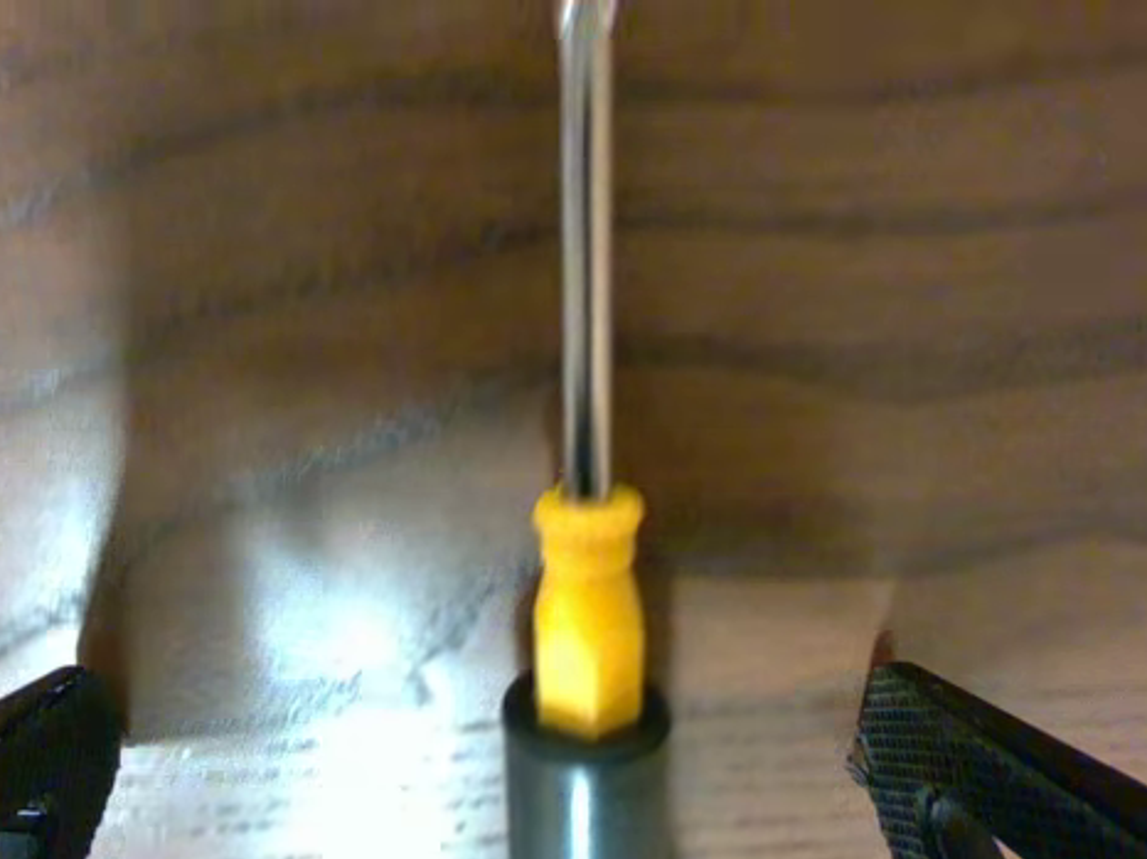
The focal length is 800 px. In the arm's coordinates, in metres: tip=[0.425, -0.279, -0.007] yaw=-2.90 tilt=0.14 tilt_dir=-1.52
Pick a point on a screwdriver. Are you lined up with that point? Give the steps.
Screwdriver: at (589, 614)
Going straight down, the gripper lands at: (470, 721)
Gap right in the picture: about 0.012 m
Gap up in the picture: about 0.022 m
Picture right, in the arm's axes = (cos(yaw), sin(yaw)) = (cos(-2.90), sin(-2.90)) = (-0.971, -0.239)
Picture up, in the arm's axes = (-sin(yaw), cos(yaw)) = (0.239, -0.971)
Move = gap right * picture right + gap up * picture up = 0.012 * (-0.971, -0.239) + 0.022 * (0.239, -0.971) = (-0.006, -0.024) m
Target = tip + move = (0.425, -0.279) + (-0.006, -0.024) = (0.419, -0.303) m
Length of the move = sqrt((-0.006)^2 + (-0.024)^2) = 0.025 m
Lined up (within 0.02 m)? 0.025 >= 0.02, so no
